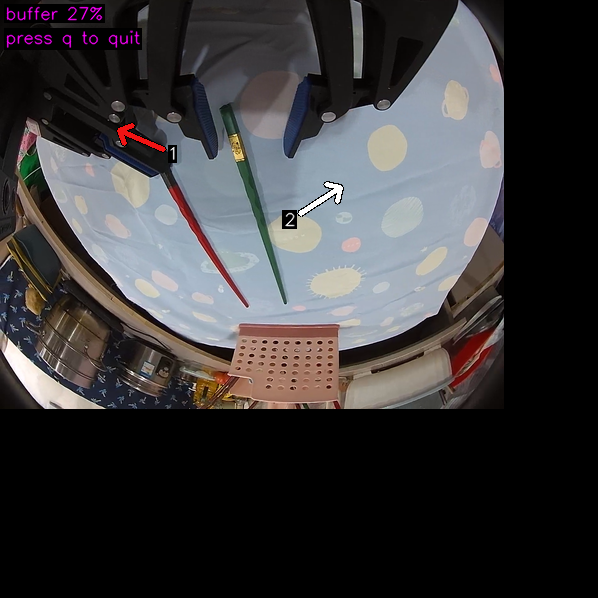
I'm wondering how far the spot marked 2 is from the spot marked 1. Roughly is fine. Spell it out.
one hundred fifty-two millimetres
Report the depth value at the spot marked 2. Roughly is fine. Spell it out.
one hundred thirty-three millimetres
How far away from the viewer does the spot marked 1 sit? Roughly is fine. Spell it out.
eighty-six millimetres
